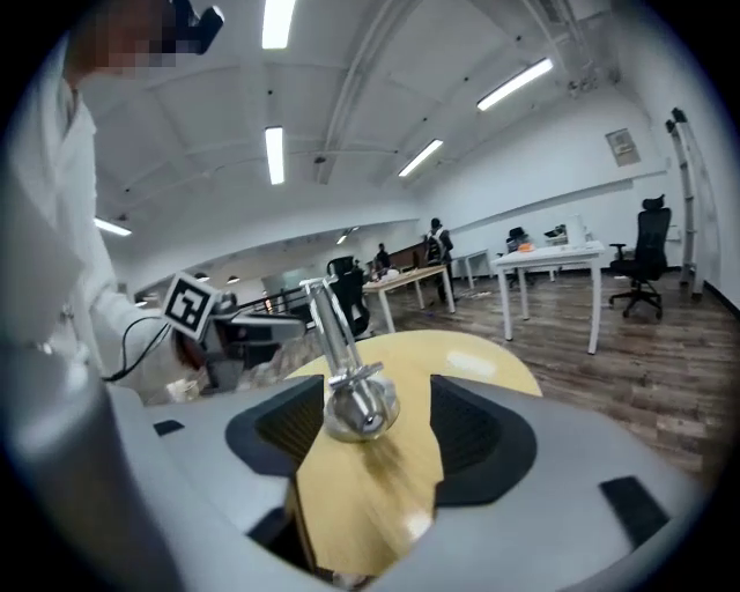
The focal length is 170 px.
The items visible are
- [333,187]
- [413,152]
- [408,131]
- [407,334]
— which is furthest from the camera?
[333,187]

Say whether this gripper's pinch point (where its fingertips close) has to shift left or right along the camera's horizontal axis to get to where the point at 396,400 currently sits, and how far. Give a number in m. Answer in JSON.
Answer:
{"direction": "right", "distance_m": 0.047}

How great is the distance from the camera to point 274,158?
1.912 metres

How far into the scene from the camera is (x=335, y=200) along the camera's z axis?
13.467 ft

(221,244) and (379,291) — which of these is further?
(221,244)

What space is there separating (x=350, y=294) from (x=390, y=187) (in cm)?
434.1

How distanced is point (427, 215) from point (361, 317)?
4507 millimetres

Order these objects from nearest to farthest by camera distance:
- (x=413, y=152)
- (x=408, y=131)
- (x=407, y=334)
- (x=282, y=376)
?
(x=407, y=334) → (x=282, y=376) → (x=408, y=131) → (x=413, y=152)

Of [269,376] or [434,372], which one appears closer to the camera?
[434,372]

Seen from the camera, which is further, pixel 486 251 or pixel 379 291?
pixel 486 251

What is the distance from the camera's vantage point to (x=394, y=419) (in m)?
0.244

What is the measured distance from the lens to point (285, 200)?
359.1cm

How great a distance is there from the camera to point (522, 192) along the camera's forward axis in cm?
256.7

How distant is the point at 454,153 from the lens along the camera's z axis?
10.978ft

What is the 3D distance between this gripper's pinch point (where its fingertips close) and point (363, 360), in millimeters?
427

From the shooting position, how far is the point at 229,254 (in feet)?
10.604

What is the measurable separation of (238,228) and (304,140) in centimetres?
230.3

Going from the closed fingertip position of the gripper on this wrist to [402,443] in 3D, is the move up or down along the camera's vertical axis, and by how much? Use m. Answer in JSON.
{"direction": "down", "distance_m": 0.167}

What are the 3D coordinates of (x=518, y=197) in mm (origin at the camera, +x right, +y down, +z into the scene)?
(2986, -1913, 2669)

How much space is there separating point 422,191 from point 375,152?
2.716m

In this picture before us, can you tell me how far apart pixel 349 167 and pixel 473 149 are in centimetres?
297.6

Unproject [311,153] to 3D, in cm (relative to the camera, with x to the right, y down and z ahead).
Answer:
(-95.1, -218.5, 226.2)

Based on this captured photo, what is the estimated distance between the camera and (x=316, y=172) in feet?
11.808

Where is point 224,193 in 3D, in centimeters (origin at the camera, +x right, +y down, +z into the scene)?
(-332.4, -220.9, 295.1)

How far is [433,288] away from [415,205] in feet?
8.879

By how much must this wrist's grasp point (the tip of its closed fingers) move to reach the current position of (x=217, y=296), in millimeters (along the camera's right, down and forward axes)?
(-203, -45, 87)

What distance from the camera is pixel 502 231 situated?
3255mm
